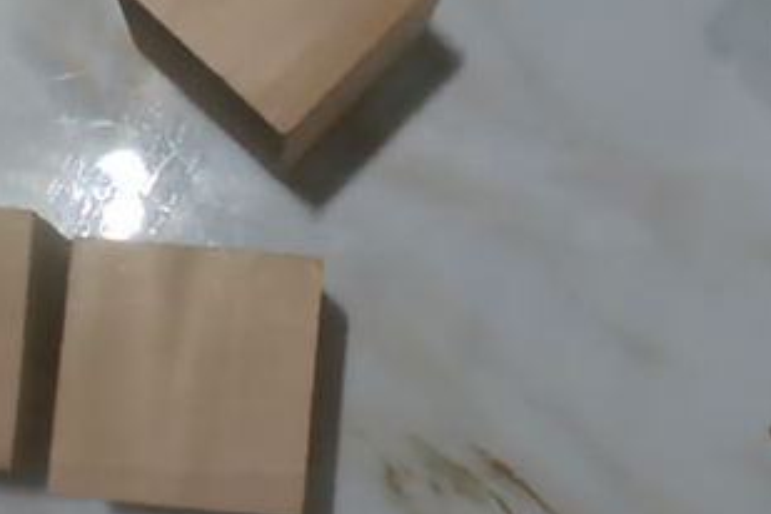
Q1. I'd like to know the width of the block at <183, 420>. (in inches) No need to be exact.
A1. 2 inches

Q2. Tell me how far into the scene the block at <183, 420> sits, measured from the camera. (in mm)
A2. 257 millimetres

